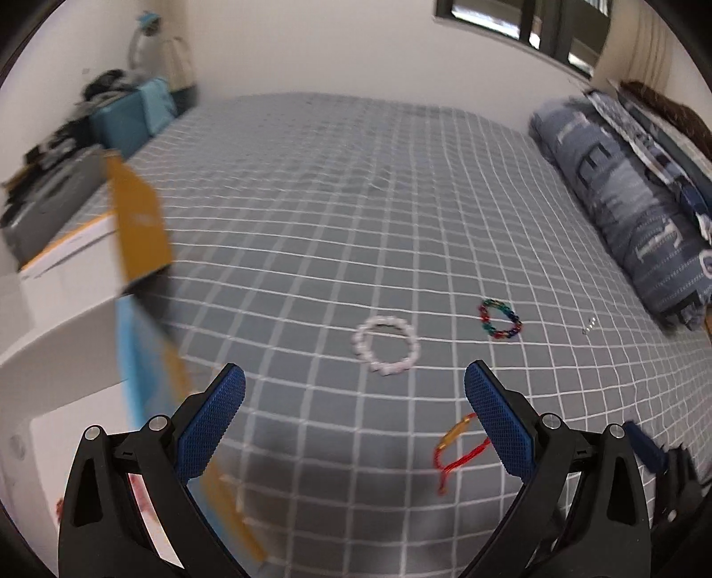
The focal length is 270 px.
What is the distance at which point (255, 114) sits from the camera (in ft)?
2.46

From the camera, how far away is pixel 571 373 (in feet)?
0.89

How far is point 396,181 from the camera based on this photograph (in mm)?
552

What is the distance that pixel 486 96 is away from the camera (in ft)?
2.48

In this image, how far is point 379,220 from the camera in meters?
0.45

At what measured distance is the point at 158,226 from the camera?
304 millimetres

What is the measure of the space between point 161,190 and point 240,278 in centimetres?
41.7

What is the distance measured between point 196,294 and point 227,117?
2.597 ft

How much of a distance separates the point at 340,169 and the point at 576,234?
2.009 feet

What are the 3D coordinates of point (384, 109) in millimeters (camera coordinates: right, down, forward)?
(107, -642, 801)

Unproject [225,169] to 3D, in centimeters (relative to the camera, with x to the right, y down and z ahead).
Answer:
(-30.7, -29.4, 55.7)

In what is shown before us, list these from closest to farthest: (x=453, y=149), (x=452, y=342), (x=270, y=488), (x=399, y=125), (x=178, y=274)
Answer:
(x=270, y=488) → (x=452, y=342) → (x=178, y=274) → (x=453, y=149) → (x=399, y=125)

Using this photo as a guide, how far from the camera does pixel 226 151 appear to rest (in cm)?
62.3

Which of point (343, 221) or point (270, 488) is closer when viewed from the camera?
point (270, 488)

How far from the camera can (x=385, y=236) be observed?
0.42 m

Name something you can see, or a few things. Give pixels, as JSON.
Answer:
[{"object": "rainbow bead bracelet", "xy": [498, 319]}, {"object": "white bead bracelet", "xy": [386, 351]}, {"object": "red cord bracelet", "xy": [458, 449]}, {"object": "white box", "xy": [66, 337]}]

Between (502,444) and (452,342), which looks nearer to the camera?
(502,444)

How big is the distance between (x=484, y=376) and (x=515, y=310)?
31.0 centimetres
